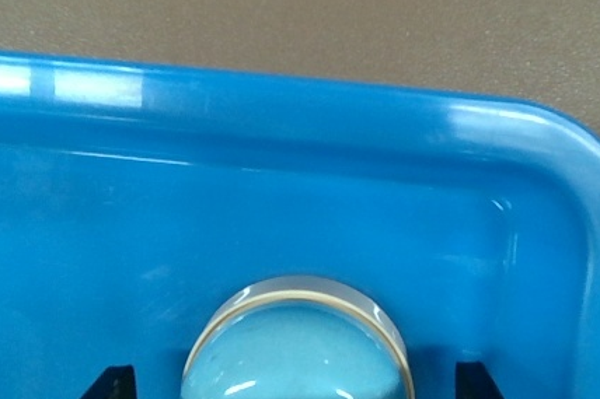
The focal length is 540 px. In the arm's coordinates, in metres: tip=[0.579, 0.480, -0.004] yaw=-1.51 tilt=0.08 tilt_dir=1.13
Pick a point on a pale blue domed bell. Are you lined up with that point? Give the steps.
Pale blue domed bell: at (297, 396)
Spot straight below the gripper: (295, 373)
Error right in the image: about 0.006 m
Error up in the image: about 0.013 m (measured parallel to the ground, though from here the point appears below the landing spot)
Image right, in the arm's axes = (cos(yaw), sin(yaw)) = (cos(-1.51), sin(-1.51)) = (0.061, -0.998)
Image up, in the arm's axes = (-sin(yaw), cos(yaw)) = (0.998, 0.061)
Move = error right * image right + error up * image up = 0.006 * (0.061, -0.998) + 0.013 * (0.998, 0.061) = (0.013, -0.005) m
Goal = tip + move = (0.579, 0.480) + (0.013, -0.005) = (0.592, 0.475) m
Length of the move = sqrt(0.013^2 + (-0.005)^2) = 0.014 m
Lined up (within 0.02 m)? 0.014 < 0.02, so yes
